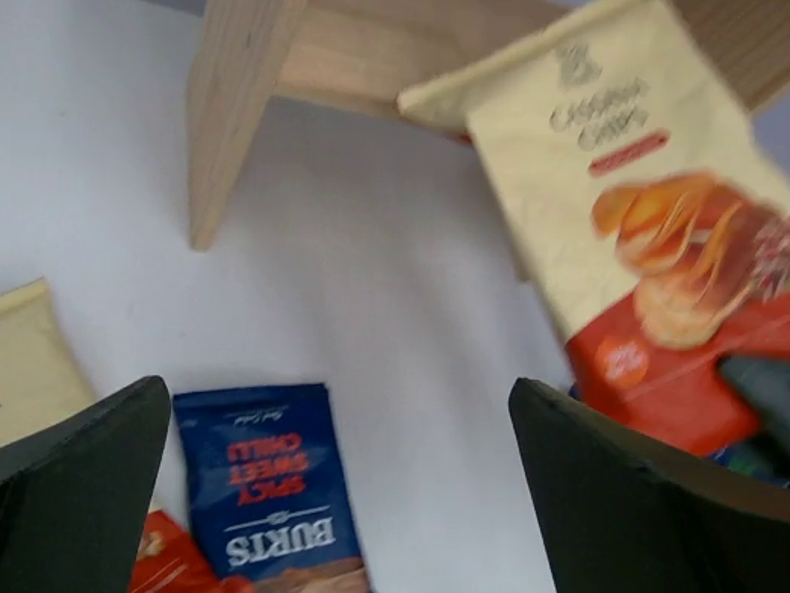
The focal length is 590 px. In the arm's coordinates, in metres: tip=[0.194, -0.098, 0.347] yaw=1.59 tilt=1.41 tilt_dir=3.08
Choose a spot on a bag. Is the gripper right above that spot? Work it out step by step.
Bag: at (674, 250)
Where the gripper would land: (145, 562)
Gap right in the picture ≈ 0.205 m
Gap up in the picture ≈ 0.132 m
Picture right, in the arm's axes = (cos(yaw), sin(yaw)) = (cos(1.59), sin(1.59)) = (-0.019, 1.000)
Picture up, in the arm's axes = (-sin(yaw), cos(yaw)) = (-1.000, -0.019)
Move = gap right × picture right + gap up × picture up = 0.205 × (-0.019, 1.000) + 0.132 × (-1.000, -0.019) = (-0.136, 0.202) m
Target = tip + move = (0.194, -0.098) + (-0.136, 0.202) = (0.058, 0.104) m
Distance to move = √((-0.136)² + 0.202²) = 0.244 m
Lined up (within 0.02 m)? 0.244 ≥ 0.02, so no
